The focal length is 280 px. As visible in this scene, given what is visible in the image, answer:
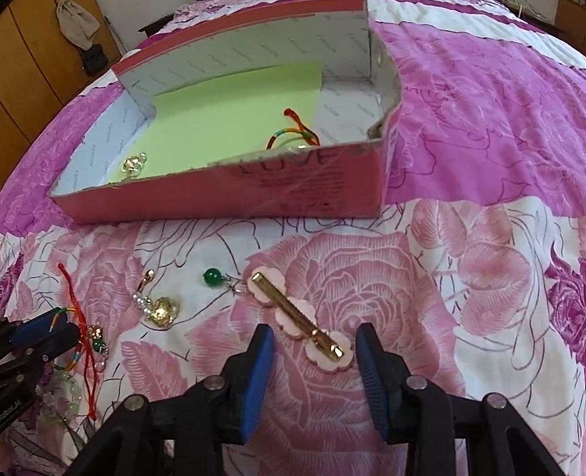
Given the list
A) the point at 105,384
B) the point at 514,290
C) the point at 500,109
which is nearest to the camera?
the point at 514,290

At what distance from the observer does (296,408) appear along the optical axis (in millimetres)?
94

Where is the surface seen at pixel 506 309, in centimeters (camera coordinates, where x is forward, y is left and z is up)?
(9.7, -9.9, -3.1)

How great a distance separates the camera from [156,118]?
0.272m

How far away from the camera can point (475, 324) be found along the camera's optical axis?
9.8 cm

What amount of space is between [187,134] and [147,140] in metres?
0.058

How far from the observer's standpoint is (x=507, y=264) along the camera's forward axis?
103mm

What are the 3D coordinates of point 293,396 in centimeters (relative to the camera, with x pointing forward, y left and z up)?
(9.8, 0.0, -6.4)

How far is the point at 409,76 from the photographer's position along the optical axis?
206 millimetres

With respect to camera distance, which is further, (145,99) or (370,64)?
(145,99)

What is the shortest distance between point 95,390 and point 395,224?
203 mm

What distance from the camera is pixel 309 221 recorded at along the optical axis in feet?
0.487

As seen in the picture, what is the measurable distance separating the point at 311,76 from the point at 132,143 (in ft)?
0.660

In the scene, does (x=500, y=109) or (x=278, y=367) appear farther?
(x=500, y=109)

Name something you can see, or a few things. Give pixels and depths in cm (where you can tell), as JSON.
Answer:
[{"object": "multicoloured cord bracelet", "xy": [294, 136]}, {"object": "floral bedspread", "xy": [515, 265], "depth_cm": 10.1}, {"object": "red cardboard box", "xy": [222, 192], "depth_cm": 13.6}, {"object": "gold charm", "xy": [132, 165], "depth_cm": 21.7}]

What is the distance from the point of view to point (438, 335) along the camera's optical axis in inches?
3.86

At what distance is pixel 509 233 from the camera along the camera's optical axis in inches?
4.26
